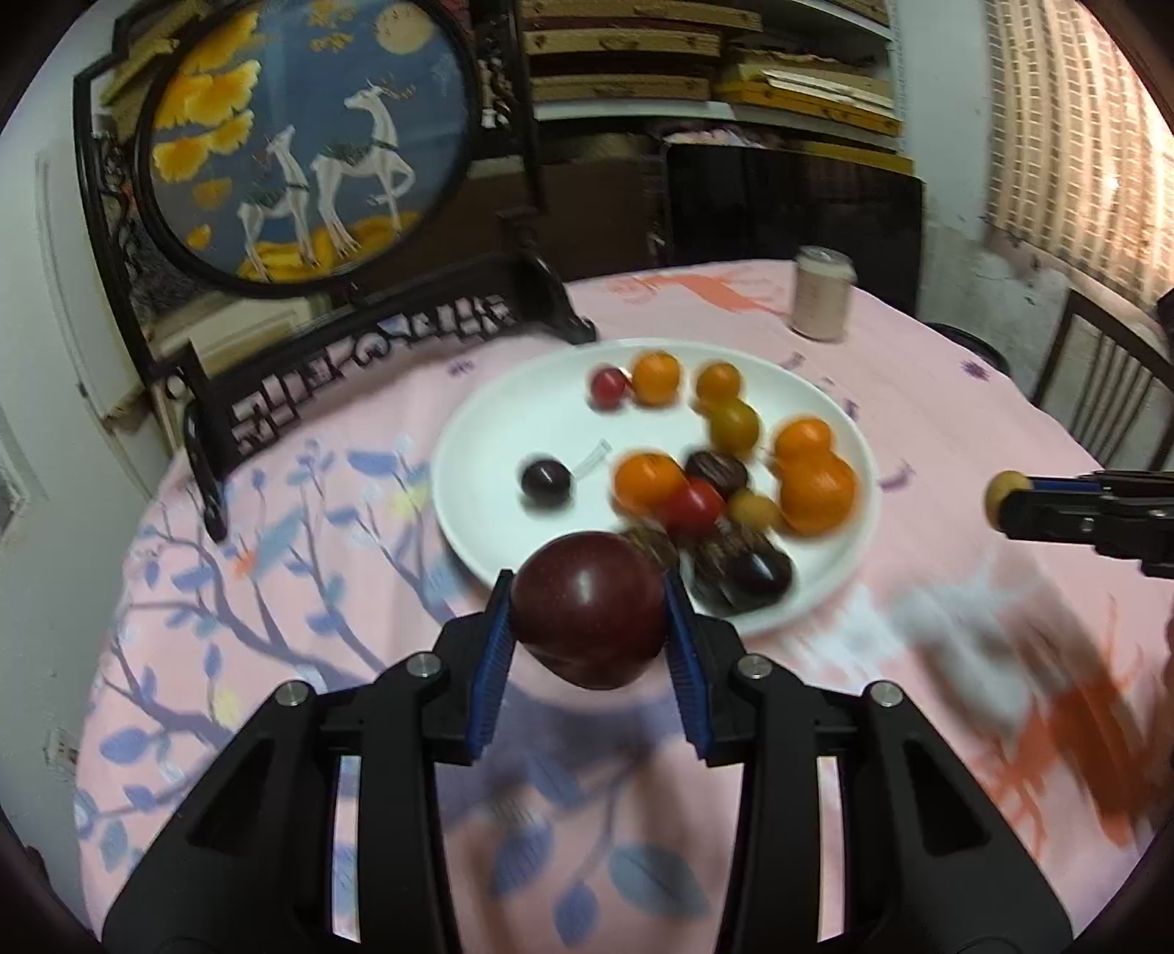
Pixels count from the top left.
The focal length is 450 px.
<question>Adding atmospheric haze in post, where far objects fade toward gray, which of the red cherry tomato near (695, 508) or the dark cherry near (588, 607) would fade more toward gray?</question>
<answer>The red cherry tomato.</answer>
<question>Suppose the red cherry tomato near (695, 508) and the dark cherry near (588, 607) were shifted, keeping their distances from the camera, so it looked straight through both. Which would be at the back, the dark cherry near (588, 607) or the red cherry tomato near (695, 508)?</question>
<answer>The red cherry tomato.</answer>
